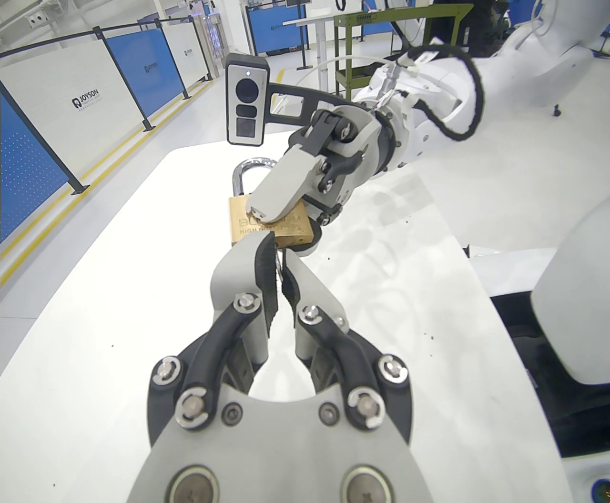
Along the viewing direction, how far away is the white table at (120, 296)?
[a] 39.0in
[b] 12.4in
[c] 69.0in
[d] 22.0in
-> b
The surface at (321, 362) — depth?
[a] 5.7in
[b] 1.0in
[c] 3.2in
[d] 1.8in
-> c
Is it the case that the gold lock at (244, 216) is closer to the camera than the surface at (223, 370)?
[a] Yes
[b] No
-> b
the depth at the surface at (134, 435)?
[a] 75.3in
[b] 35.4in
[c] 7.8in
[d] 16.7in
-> c
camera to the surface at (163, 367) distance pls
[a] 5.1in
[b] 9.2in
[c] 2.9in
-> c
